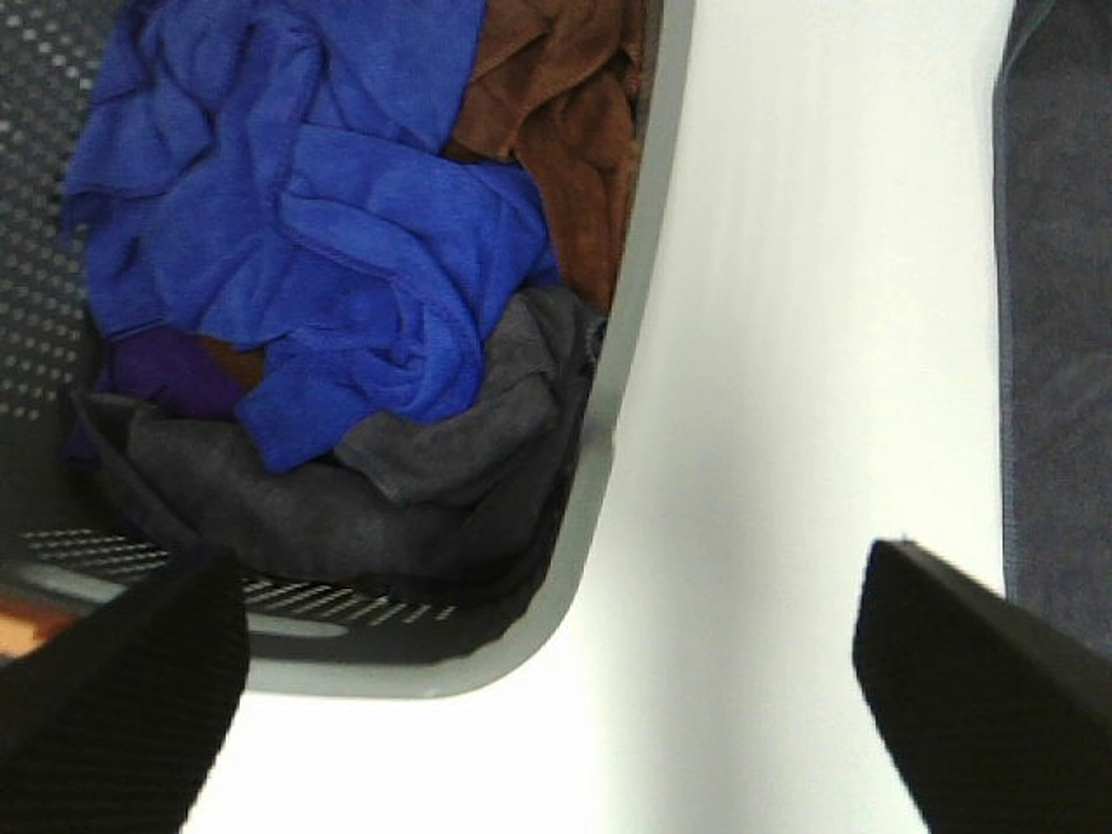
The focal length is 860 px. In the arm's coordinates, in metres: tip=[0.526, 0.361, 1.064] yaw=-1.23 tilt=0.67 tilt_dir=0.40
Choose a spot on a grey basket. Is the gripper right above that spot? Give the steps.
Grey basket: pixel (322, 638)
Spot straight below the gripper: (564, 638)
Error right in the image ≈ -0.076 m
Error up in the image ≈ -0.004 m
Image right, in the arm's axes = (cos(yaw), sin(yaw)) = (cos(-1.23), sin(-1.23)) = (0.334, -0.942)
Image up, in the arm's axes = (-sin(yaw), cos(yaw)) = (0.942, 0.334)
Move = error right × image right + error up × image up = -0.076 × (0.334, -0.942) + (-0.004) × (0.942, 0.334) = (-0.029, 0.070) m
New position = tip + move = (0.526, 0.361) + (-0.029, 0.070) = (0.497, 0.431) m
Length of the move = √((-0.029)² + 0.070²) = 0.076 m
Lined up (within 0.02 m)? 0.076 ≥ 0.02, so no
